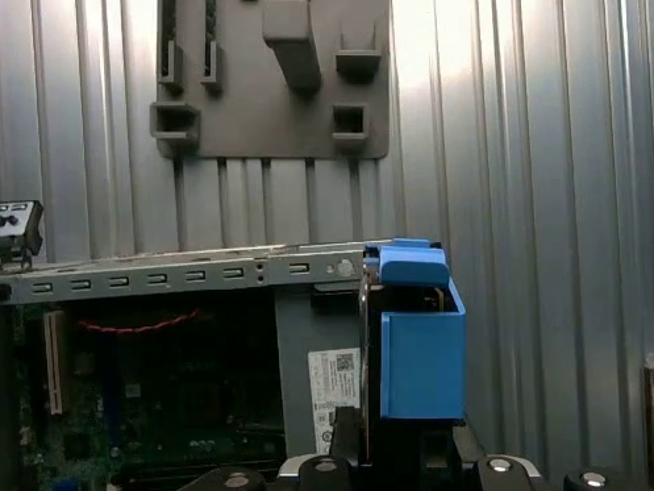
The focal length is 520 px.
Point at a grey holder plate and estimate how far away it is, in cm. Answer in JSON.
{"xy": [232, 102], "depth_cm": 46.7}
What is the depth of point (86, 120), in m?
0.469
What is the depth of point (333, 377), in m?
0.317
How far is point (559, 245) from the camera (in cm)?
48.3
